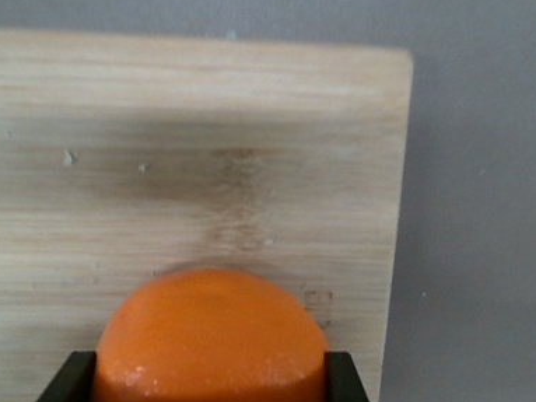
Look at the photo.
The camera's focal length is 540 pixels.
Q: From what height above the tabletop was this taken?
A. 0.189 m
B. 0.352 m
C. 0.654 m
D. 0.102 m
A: A
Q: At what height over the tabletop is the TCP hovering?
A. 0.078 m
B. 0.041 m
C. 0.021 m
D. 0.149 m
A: B
